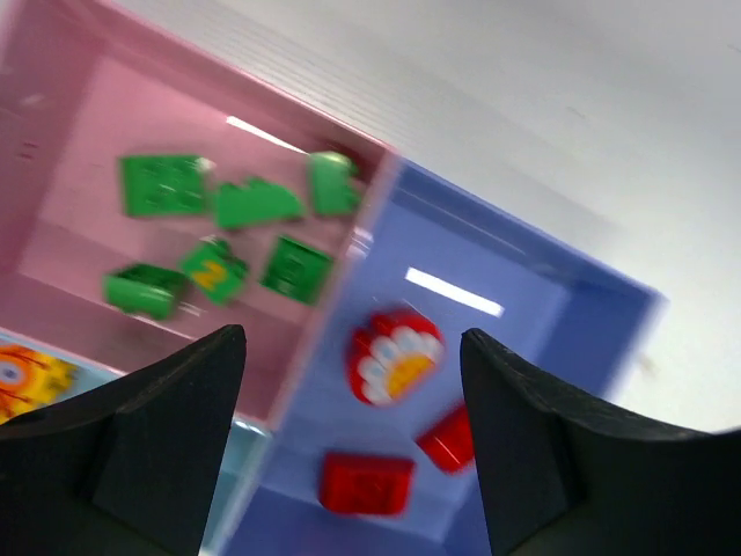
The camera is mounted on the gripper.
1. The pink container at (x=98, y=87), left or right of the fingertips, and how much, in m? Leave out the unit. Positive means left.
0.142
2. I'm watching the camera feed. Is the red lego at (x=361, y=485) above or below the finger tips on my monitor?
below
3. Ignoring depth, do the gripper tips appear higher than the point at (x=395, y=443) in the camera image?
yes
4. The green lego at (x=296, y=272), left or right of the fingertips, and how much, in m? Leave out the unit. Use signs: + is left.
0.034
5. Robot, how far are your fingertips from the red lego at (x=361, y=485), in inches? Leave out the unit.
6.8
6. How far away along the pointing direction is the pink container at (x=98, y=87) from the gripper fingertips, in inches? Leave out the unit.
6.2
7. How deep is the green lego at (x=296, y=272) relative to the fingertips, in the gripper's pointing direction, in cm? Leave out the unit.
8.6
